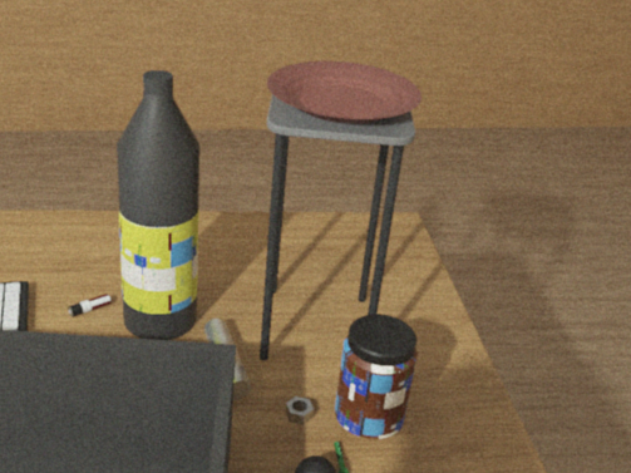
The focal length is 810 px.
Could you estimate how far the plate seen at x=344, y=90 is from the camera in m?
approximately 0.852 m

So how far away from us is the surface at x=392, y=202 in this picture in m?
approximately 0.819 m

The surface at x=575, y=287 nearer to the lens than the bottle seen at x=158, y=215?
no

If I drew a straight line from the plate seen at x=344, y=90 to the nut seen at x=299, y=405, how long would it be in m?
approximately 0.338 m

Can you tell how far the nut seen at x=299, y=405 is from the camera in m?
approximately 0.867 m

